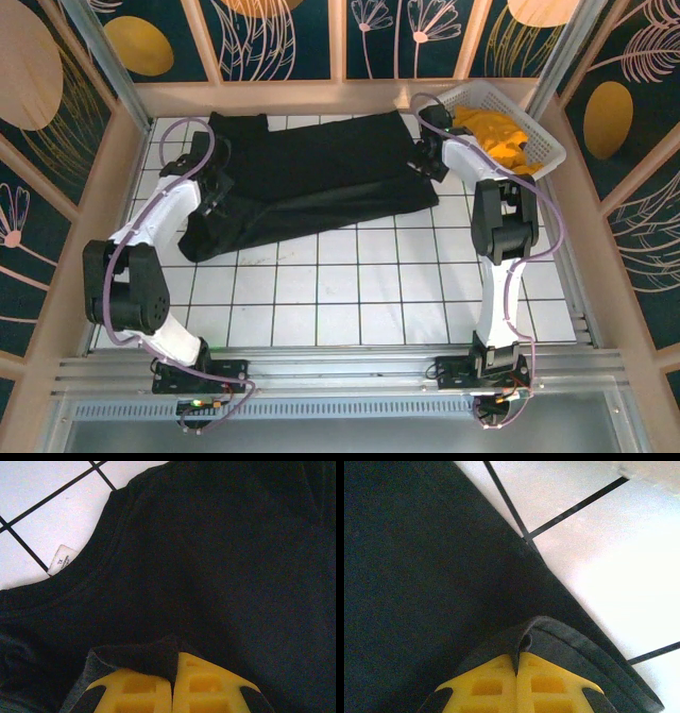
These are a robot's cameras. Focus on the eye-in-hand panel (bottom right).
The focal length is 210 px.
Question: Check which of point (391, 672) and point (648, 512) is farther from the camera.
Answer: Point (391, 672).

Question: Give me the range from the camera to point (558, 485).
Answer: About 12.6 cm.

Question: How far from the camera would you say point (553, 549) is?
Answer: About 13.2 cm.

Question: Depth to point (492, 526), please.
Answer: About 13.5 cm.

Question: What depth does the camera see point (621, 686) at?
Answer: About 12.3 cm.

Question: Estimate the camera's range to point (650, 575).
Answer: About 12.0 cm.

